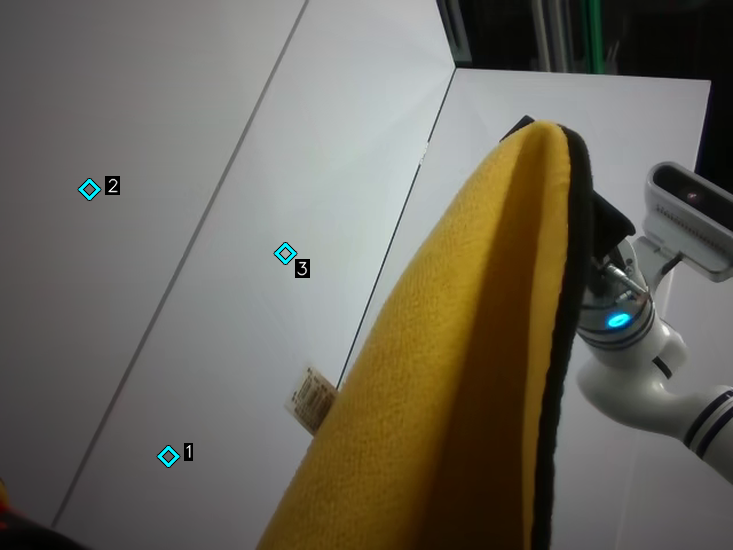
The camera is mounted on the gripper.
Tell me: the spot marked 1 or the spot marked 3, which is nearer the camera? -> The spot marked 1.
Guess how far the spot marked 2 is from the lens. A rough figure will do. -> 23 inches.
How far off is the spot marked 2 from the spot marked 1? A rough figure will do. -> 11 inches.
